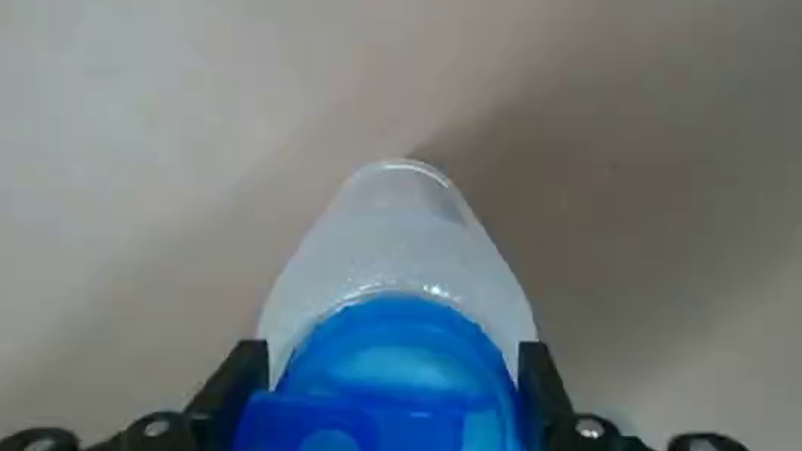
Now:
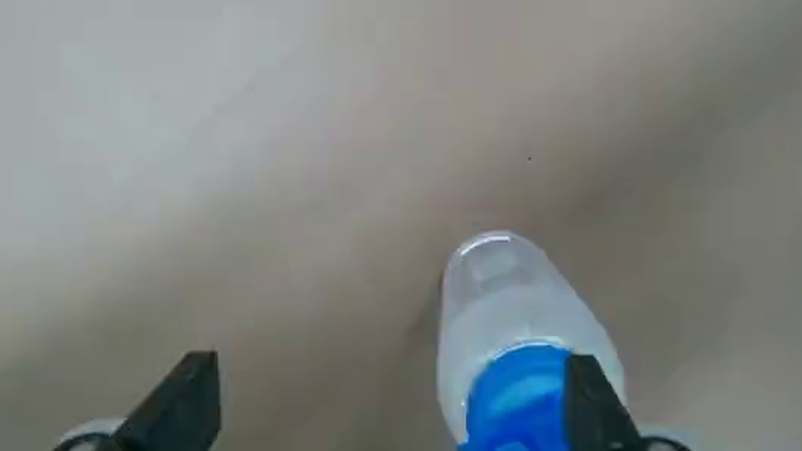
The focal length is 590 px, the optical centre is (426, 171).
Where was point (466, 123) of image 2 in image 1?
[539, 122]
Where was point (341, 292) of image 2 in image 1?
hidden
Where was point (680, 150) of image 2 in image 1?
[743, 136]
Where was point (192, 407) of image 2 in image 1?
on the gripper
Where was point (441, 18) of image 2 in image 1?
[510, 12]
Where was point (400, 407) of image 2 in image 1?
hidden
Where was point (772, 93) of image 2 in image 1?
out of view
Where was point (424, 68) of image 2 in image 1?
[494, 67]
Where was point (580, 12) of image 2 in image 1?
[651, 1]
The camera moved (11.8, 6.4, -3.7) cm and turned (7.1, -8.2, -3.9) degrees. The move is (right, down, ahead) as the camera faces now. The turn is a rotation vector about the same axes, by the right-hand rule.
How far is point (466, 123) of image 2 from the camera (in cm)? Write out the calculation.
In image 1: (539, 122)
Lens distortion: small
Without the rotation = (539, 122) rotated by (-7.1, 8.2, 3.9) degrees = (630, 206)
Disparity in x = 630 - 466 = 164 px
Pixels from centre = 630 - 426 = 204 px
Depth = (focal length * move right - pixels from centre * move ahead) / disparity = (590 * 11.8 - 204 * (-3.7)) / 164 = (6962 - (-754.8)) / 164 = 7716.8 / 164 = 47.1 cm
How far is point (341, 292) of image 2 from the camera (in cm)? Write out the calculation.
In image 1: hidden, so can't triangulate
Depth ~ 48.1 cm
